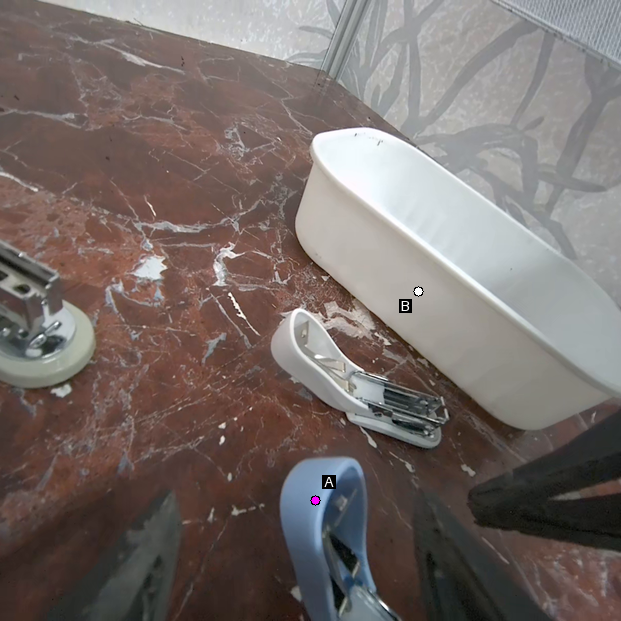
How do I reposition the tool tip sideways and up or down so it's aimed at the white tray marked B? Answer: 78 mm right; 0 mm up
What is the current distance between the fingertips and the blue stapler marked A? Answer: 8 mm
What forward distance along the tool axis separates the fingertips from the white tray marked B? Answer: 135 mm
